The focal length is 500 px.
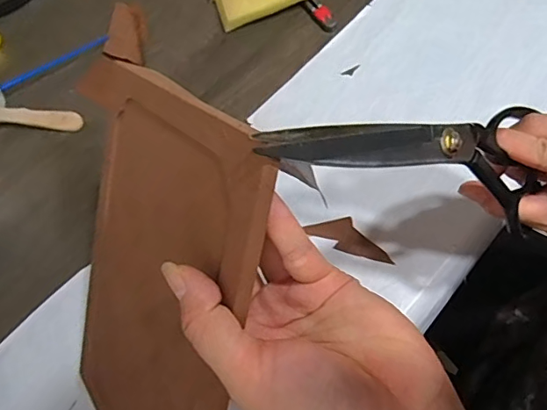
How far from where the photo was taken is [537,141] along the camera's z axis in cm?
28.1

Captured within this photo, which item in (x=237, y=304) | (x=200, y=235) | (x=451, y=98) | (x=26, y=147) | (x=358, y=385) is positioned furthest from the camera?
(x=26, y=147)

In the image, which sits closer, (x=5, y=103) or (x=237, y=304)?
(x=237, y=304)

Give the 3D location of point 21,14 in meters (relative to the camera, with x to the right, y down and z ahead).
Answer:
(-0.288, -0.222, 0.634)

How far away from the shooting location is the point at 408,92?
50.7 centimetres

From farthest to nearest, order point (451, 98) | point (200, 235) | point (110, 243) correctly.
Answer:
point (451, 98)
point (110, 243)
point (200, 235)

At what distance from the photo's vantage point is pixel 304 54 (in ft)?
1.780

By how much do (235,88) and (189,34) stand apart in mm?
91

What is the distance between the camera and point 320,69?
53.3 centimetres

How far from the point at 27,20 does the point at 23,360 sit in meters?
0.393

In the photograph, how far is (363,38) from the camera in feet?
1.764

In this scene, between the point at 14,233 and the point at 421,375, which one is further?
the point at 14,233

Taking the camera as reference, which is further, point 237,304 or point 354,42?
point 354,42

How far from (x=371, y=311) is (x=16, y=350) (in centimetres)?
37.4

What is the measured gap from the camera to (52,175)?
54.4 cm

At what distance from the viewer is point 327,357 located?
0.194 meters

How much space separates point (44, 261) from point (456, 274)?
38.7cm

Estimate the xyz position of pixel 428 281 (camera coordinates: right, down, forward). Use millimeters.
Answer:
(137, 67, 427)

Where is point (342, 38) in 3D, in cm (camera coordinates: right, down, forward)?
(7.8, -18.1, 54.3)

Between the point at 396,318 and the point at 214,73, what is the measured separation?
40.9 centimetres

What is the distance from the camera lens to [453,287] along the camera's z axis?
1.443ft

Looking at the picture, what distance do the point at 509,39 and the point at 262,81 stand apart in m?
0.268

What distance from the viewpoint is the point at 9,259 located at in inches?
20.30
